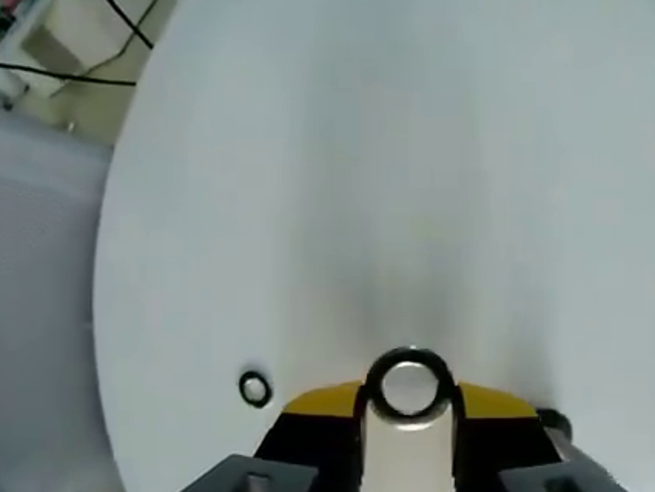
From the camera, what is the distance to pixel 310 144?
16.3cm

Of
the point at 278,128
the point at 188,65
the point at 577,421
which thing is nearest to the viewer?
the point at 577,421

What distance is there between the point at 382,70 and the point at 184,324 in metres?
0.175

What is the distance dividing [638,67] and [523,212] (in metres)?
0.167

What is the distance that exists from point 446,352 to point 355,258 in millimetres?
58

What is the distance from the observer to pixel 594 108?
0.129 meters

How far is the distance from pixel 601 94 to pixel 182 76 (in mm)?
283

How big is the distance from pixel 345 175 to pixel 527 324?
110 millimetres

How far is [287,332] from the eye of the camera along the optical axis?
0.148 m

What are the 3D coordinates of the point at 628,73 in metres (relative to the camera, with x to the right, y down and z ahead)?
(0.193, -0.121, 0.126)

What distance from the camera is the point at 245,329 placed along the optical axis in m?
0.153

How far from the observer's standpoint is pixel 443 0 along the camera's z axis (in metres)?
0.165

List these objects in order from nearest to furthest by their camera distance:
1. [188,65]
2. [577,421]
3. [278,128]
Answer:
[577,421], [278,128], [188,65]

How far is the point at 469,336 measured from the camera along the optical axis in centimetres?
12.8

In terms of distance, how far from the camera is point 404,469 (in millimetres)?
123

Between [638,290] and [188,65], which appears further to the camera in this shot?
[188,65]

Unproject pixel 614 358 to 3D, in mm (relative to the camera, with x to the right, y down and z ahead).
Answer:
(135, 57, 106)

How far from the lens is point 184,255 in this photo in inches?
6.69

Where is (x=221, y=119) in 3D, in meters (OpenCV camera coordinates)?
(-0.067, -0.075, 0.182)

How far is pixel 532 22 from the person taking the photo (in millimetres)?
148

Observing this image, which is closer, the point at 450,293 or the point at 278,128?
the point at 450,293

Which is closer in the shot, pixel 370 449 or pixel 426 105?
pixel 370 449

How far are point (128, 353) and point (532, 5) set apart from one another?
0.356 m
